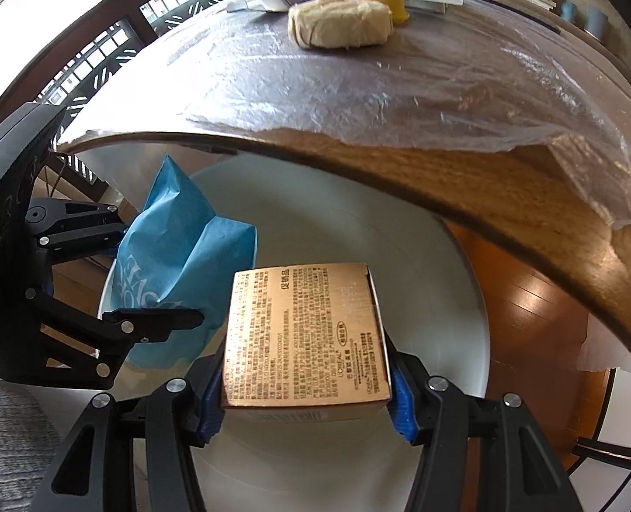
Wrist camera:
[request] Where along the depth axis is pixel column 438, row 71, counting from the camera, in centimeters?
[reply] 9.3
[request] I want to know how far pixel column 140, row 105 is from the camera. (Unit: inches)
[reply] 5.7
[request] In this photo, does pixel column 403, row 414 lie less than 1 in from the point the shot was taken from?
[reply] No.
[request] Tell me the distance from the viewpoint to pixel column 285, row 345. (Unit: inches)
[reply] 3.5
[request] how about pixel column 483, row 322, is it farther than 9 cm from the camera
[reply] Yes.
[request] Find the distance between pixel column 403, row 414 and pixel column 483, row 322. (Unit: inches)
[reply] 3.3
